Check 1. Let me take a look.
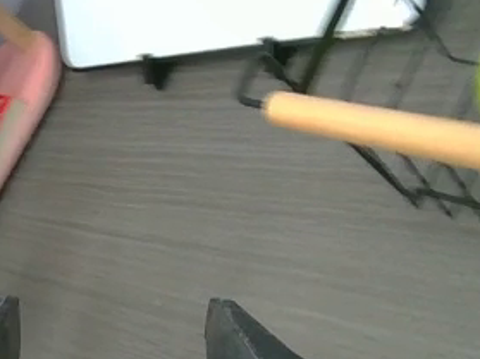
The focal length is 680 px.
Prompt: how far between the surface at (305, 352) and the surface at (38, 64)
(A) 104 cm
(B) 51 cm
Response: B

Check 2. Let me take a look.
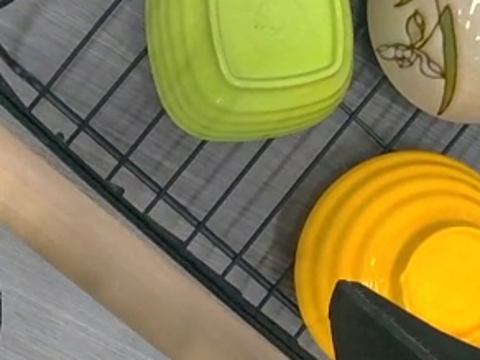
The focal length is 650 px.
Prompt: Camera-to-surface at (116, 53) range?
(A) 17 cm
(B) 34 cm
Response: B

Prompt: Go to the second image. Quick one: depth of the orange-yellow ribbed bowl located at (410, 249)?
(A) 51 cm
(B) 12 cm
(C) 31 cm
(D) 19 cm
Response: C

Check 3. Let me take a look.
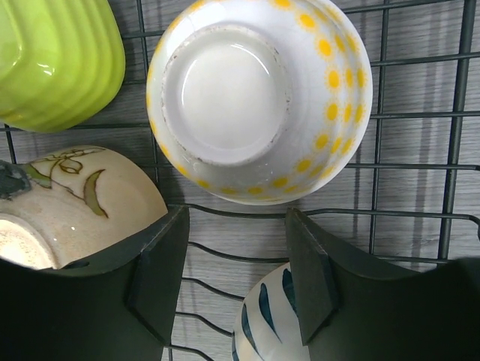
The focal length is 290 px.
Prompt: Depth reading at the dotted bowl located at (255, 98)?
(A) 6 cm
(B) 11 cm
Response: B

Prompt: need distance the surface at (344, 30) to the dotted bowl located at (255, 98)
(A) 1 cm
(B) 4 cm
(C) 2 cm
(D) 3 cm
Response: B

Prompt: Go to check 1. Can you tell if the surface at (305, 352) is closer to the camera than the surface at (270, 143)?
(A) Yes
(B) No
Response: A

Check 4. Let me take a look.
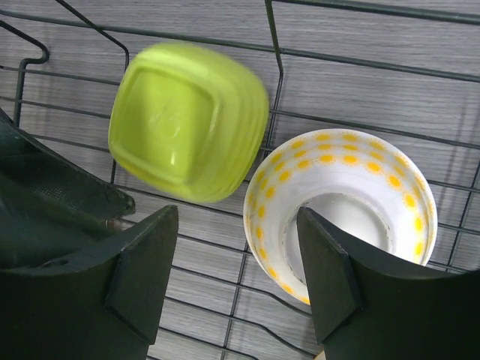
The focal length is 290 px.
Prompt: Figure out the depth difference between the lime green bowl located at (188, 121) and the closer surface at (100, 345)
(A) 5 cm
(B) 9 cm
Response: B

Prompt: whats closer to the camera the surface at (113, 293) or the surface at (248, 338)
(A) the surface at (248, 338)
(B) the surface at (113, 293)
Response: B

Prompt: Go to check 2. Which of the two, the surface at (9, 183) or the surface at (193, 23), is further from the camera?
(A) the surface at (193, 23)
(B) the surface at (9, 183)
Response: A

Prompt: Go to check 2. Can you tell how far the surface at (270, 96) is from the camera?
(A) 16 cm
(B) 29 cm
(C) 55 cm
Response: B

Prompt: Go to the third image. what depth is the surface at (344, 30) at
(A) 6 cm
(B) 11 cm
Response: B

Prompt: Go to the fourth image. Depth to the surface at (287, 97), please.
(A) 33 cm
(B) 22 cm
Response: B

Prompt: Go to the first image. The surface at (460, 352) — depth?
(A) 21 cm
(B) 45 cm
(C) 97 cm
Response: B

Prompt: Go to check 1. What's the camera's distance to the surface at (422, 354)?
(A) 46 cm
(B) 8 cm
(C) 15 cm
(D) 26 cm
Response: A

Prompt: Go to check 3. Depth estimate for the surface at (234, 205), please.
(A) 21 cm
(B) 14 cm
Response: A

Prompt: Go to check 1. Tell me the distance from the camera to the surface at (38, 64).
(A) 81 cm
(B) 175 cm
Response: A

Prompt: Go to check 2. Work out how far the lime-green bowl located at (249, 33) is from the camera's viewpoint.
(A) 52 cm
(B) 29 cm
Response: B

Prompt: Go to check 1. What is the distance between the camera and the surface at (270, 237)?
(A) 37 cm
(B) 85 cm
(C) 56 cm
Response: C

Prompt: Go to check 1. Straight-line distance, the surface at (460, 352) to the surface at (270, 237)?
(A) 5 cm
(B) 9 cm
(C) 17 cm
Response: C

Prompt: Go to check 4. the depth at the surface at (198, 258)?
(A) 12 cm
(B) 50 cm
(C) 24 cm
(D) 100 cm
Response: C

